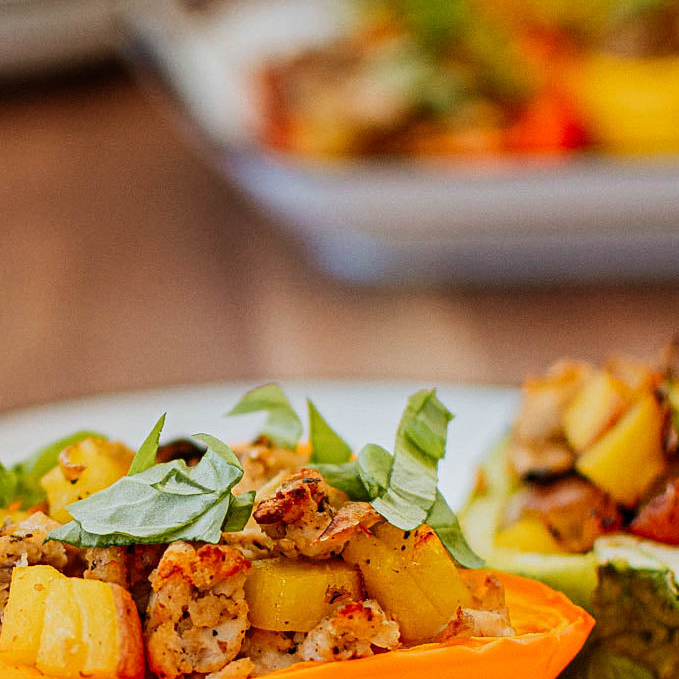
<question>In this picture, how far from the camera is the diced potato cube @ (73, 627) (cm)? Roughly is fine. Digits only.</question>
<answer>30</answer>
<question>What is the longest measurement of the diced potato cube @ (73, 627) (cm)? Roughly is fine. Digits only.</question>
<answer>2</answer>
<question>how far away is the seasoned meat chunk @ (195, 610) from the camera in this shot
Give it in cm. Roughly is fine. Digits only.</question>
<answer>30</answer>
